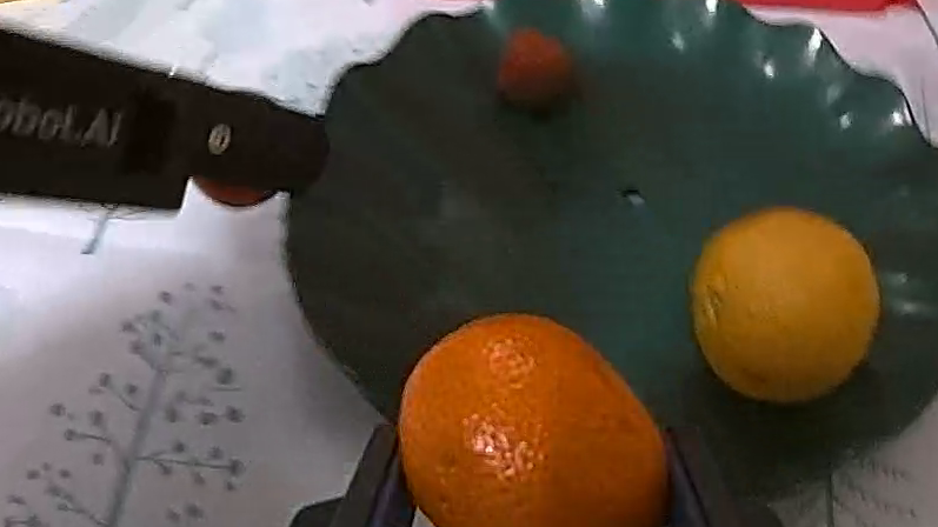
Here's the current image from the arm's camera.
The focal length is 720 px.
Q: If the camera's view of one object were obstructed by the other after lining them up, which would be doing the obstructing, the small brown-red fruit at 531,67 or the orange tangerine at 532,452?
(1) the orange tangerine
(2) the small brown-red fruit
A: 1
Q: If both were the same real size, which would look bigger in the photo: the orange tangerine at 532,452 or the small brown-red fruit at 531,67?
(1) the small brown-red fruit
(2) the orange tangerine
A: 2
